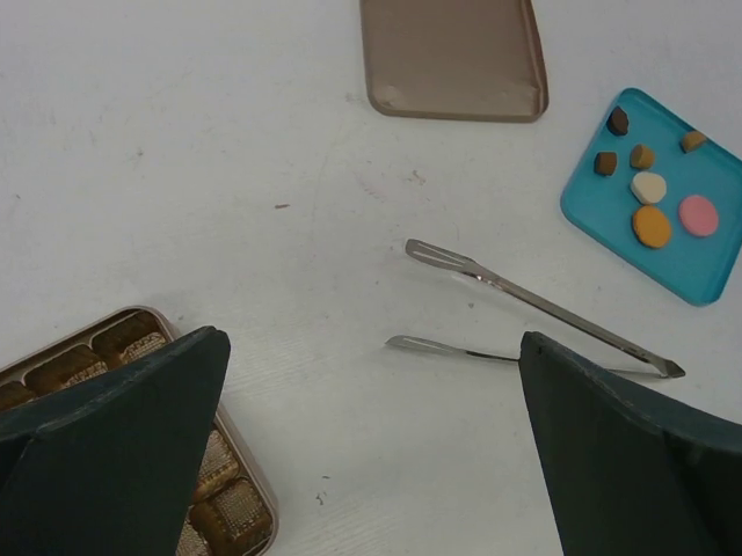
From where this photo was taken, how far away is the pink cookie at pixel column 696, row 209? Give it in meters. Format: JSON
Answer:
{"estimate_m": 0.512}
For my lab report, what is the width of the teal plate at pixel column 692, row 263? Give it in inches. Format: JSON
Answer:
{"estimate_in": 7.6}
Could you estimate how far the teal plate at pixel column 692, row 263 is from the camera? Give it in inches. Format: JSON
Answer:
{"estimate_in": 19.8}
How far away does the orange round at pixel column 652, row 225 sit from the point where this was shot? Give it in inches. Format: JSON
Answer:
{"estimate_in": 19.4}
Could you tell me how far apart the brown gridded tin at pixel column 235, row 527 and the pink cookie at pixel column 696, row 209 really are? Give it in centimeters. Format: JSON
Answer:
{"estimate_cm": 51.9}
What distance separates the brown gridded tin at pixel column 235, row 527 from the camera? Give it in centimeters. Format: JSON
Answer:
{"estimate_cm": 35.6}
